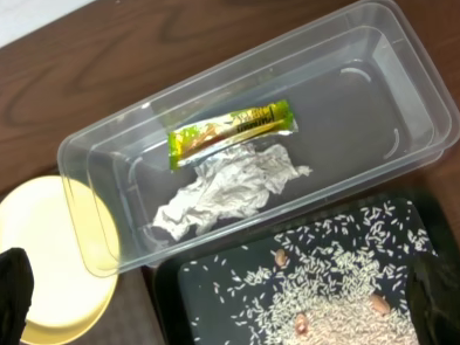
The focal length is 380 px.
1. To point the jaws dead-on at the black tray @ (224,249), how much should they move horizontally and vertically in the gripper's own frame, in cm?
0.8 centimeters to the right / 19.2 centimeters down
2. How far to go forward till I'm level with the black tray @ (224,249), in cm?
24.1 centimeters
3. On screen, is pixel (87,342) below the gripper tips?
Yes
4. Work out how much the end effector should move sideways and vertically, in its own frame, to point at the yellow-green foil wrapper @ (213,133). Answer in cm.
0.3 centimeters to the left / 8.3 centimeters down
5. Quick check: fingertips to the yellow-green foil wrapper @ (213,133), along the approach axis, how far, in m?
0.293 meters
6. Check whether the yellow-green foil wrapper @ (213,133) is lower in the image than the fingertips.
No
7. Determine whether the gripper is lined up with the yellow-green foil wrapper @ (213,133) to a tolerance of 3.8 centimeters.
No
